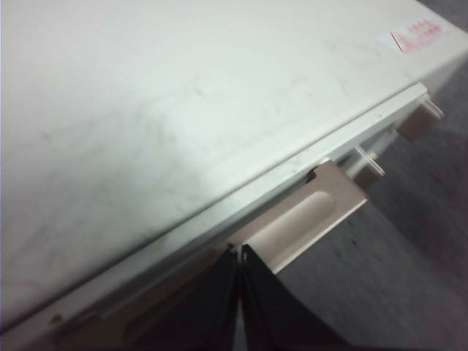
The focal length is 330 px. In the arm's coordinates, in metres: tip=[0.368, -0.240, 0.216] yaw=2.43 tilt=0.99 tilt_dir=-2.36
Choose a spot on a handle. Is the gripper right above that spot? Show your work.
Handle: pixel (314, 212)
Going straight down, the gripper lands at: (239, 243)
Offset right in the image ≈ 0.031 m
Offset up in the image ≈ 0.013 m
Image right, in the arm's axes = (cos(yaw), sin(yaw)) = (cos(2.43), sin(2.43)) = (-0.757, 0.653)
Image up, in the arm's axes = (-sin(yaw), cos(yaw)) = (-0.653, -0.757)
Move = offset right × image right + offset up × image up = 0.031 × (-0.757, 0.653) + 0.013 × (-0.653, -0.757) = (-0.032, 0.010) m
Goal = tip + move = (0.368, -0.240) + (-0.032, 0.010) = (0.336, -0.230) m
Distance to move = √((-0.032)² + 0.010²) = 0.034 m
Lined up (within 0.02 m)? 0.034 ≥ 0.02, so no
